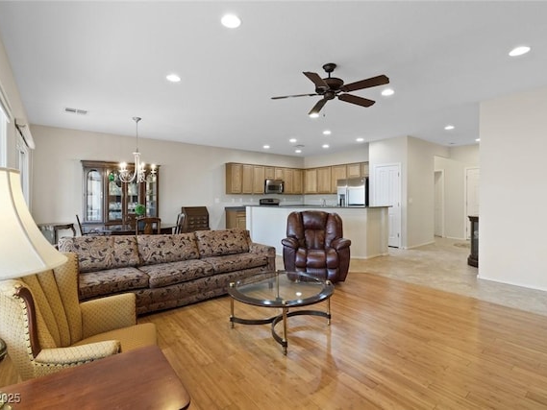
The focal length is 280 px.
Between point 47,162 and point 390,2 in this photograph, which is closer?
point 390,2

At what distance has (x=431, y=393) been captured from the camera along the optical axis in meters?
1.79

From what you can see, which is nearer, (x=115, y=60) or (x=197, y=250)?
(x=115, y=60)

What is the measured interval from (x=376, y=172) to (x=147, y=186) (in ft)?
18.0

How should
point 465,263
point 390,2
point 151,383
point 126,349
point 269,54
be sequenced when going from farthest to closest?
point 465,263 → point 269,54 → point 390,2 → point 126,349 → point 151,383

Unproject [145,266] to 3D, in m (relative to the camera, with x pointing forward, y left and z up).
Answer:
(3.30, 1.51, -0.72)

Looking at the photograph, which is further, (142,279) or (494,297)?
(494,297)

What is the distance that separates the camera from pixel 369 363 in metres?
2.11

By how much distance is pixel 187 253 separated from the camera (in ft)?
11.9

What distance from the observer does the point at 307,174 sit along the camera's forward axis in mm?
9568

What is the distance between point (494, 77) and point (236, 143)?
525 centimetres

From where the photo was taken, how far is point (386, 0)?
2.04 metres

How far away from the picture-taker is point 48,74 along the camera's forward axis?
323cm

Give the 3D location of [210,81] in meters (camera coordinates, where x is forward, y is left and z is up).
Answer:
(3.41, 0.77, 1.51)

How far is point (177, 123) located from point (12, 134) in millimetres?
2470

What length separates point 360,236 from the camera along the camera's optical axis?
18.5 ft

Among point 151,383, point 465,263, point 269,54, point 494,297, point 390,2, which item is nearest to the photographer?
point 151,383

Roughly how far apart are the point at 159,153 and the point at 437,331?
6353mm

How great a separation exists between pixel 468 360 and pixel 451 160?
746 centimetres

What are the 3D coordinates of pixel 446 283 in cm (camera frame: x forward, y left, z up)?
(402, -248, -113)

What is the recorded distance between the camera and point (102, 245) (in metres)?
3.18

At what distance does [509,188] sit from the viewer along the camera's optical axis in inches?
157

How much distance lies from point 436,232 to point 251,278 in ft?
24.8
